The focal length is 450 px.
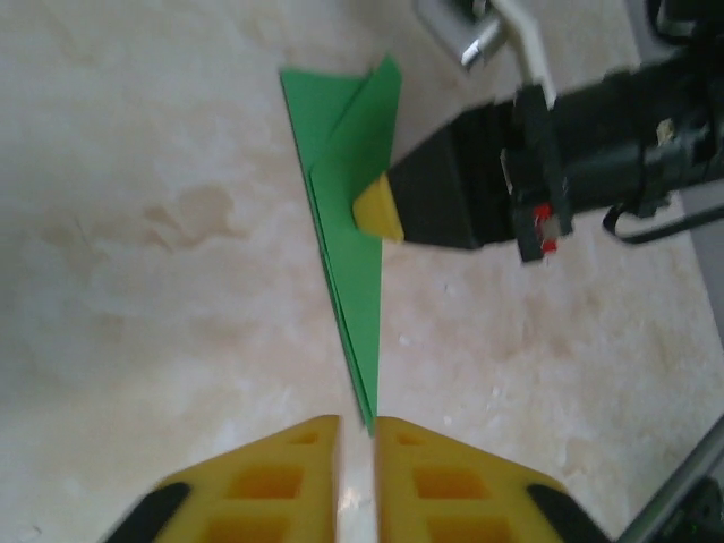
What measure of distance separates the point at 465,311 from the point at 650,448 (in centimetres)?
25.5

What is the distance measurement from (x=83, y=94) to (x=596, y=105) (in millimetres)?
209

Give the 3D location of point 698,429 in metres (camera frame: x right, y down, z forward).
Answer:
(0.346, 0.162, 0.458)

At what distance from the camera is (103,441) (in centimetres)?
16.0

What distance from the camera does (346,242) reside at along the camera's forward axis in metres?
0.239

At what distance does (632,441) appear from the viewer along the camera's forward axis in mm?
377

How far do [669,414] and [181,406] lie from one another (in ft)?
1.475

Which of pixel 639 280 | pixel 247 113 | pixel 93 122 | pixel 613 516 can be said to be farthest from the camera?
pixel 639 280

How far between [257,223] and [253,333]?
52mm

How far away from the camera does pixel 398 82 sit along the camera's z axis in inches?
11.35

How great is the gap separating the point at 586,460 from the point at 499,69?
12.29 inches

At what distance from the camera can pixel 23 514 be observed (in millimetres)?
143

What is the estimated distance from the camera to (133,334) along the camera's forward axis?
172mm

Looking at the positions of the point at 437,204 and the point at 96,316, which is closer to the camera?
the point at 96,316

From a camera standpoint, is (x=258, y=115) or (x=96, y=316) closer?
(x=96, y=316)

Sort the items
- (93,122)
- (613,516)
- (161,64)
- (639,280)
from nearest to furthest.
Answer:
1. (93,122)
2. (161,64)
3. (613,516)
4. (639,280)

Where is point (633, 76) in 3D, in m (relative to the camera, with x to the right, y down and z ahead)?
(0.112, -0.080, 0.184)

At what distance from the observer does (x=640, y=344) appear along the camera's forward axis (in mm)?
417

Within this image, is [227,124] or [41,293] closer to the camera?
[41,293]

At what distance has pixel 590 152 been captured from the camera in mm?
181

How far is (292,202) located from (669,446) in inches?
16.54

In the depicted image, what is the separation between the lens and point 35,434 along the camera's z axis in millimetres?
149

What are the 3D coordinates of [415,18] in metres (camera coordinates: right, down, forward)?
(0.037, -0.177, 0.312)
